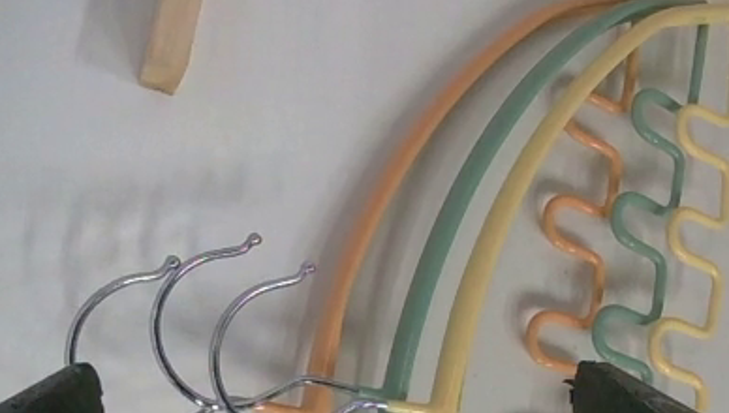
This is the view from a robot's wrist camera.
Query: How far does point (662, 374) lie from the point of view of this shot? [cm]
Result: About 32.7 centimeters from the camera.
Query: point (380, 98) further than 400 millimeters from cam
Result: No.
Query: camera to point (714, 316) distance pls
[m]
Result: 0.348 meters from the camera.
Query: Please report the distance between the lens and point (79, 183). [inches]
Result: Roughly 10.1 inches.
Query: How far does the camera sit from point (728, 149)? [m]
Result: That's 0.376 meters.
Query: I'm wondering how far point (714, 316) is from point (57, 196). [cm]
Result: It comes to 27.0 centimeters.
